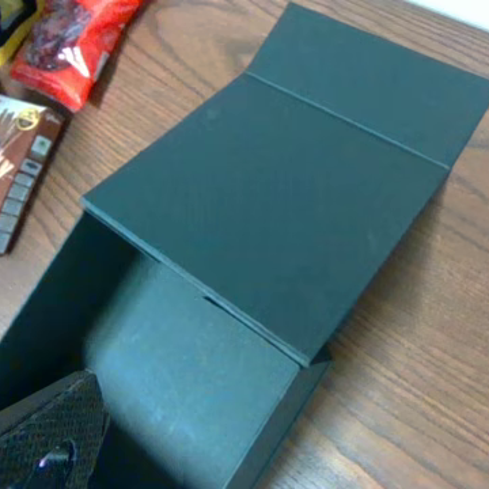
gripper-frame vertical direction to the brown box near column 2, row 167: down
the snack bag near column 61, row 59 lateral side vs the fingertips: left
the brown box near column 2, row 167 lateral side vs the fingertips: left
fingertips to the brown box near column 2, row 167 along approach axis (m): 0.324
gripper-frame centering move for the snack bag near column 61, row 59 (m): 0.238 to the left; 0.057 up
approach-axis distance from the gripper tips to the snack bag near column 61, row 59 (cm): 37.6
